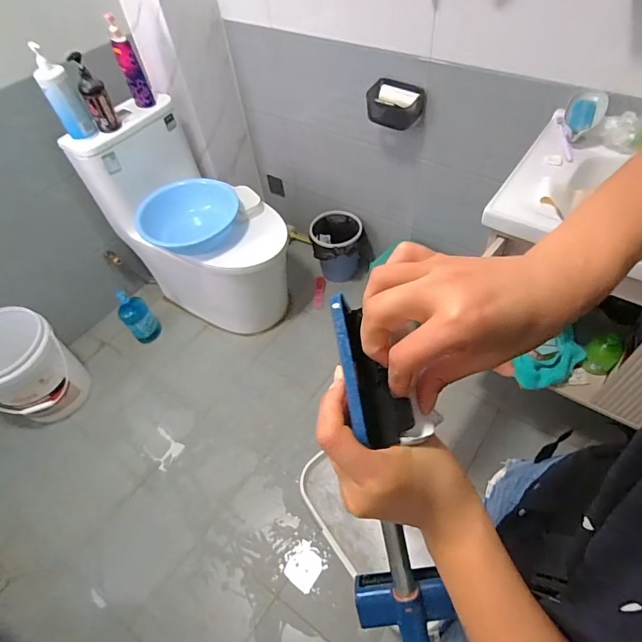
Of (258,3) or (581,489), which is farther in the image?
(258,3)

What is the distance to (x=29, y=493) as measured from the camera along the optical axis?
51.18 inches

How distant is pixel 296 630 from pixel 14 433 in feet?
3.611

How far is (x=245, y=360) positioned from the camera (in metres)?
1.495

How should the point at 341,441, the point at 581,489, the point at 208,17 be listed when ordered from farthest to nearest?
the point at 208,17 > the point at 581,489 > the point at 341,441

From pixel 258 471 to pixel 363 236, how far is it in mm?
1002

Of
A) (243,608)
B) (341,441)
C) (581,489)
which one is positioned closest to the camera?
(341,441)

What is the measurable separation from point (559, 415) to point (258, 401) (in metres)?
1.004

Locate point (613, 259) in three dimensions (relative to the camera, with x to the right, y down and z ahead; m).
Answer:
(0.180, -0.037, 0.248)

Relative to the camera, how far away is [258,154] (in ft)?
5.679

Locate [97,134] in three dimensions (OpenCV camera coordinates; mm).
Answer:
(-637, -527, 1260)

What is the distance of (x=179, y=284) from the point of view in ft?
5.244

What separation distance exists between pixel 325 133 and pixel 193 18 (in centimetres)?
51.8

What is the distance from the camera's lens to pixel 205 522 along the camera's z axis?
3.930ft

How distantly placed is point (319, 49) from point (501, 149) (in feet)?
2.052

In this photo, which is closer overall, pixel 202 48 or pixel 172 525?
pixel 172 525

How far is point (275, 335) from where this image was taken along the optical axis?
61.69 inches

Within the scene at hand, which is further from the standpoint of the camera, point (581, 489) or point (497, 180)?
point (497, 180)

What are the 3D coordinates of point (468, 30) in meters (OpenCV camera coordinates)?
(0.364, -0.704, 1.040)

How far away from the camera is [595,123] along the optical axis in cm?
91.9

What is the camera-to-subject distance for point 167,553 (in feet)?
3.849

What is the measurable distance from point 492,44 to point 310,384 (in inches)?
42.89

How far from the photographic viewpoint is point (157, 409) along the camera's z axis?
1.428m
